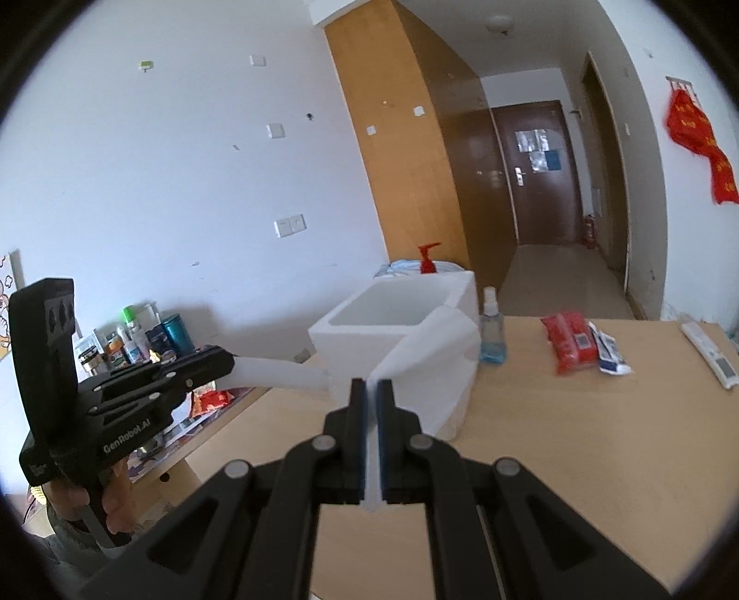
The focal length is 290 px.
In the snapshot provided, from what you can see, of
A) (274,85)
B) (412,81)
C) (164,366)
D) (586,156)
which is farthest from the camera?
(586,156)

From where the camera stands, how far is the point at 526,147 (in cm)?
283.9

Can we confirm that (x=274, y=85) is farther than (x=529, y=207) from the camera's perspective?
No

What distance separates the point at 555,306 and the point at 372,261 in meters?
1.466

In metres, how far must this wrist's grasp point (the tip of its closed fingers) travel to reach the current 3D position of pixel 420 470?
0.062

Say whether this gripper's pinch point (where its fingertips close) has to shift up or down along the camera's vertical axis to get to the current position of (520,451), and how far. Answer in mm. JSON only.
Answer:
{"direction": "down", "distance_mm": 122}

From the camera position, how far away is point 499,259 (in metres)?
2.451

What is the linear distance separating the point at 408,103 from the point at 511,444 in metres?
1.788

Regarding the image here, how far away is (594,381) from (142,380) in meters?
0.522

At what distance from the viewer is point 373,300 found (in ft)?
1.457

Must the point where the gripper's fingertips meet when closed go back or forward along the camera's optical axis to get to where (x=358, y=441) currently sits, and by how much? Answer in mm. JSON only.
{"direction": "back", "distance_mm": 51}

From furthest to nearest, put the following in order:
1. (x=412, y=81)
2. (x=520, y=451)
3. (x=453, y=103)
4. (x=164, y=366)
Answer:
1. (x=453, y=103)
2. (x=412, y=81)
3. (x=520, y=451)
4. (x=164, y=366)

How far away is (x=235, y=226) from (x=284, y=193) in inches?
12.98

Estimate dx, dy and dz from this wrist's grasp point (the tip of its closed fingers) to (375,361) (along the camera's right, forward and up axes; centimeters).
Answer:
(0.4, 17.7, -1.5)

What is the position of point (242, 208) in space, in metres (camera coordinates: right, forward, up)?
(-0.565, 1.095, 0.465)

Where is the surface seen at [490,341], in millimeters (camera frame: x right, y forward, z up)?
(191, 422, -43)

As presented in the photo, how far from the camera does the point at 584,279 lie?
7.008 feet

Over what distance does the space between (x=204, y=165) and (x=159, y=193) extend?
0.237 m

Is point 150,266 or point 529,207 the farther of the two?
point 529,207

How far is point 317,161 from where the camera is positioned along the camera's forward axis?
1.406 m

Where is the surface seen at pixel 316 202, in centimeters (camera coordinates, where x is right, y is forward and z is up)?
(-29.3, 143.7, 60.7)

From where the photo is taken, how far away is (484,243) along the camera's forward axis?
1992mm

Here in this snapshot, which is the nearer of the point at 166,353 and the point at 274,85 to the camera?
the point at 166,353

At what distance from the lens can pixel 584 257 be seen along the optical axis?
2576 mm

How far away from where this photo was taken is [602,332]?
39.0 cm

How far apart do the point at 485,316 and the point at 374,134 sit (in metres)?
1.662

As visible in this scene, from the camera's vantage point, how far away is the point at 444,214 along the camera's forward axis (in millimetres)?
1616
